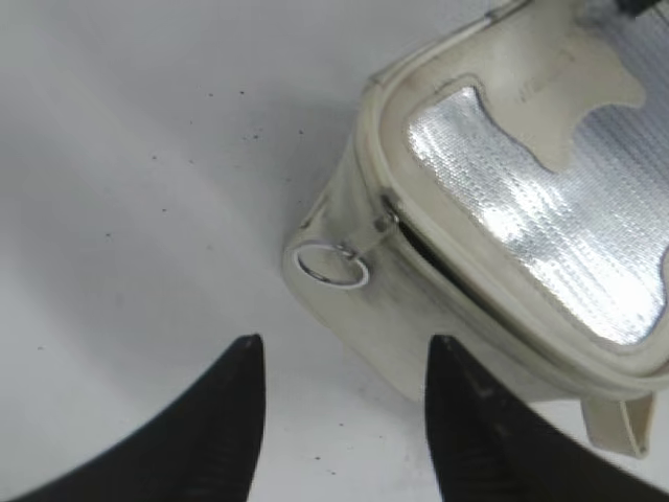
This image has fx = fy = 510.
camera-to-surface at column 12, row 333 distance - 255 millimetres
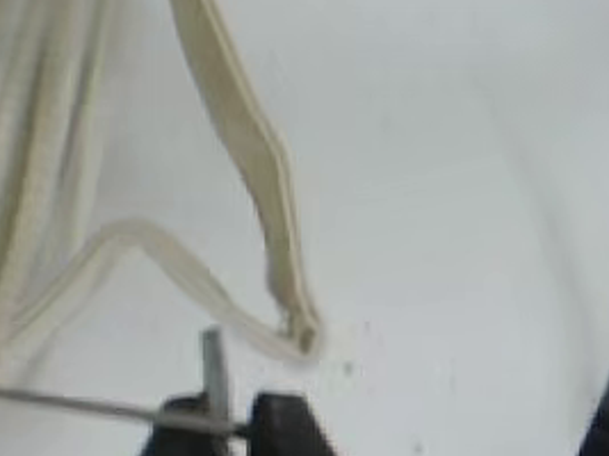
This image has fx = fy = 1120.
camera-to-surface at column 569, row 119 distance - 311 millimetres
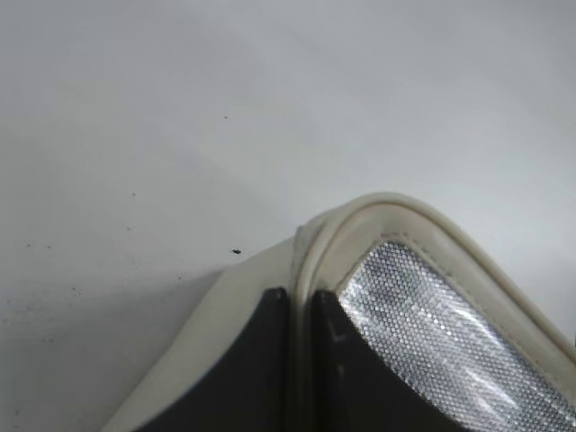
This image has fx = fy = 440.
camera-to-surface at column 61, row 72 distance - 264 millimetres
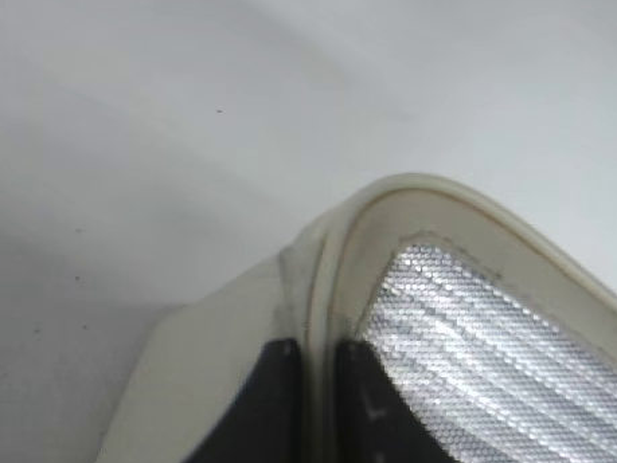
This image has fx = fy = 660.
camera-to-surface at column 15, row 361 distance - 241 millimetres
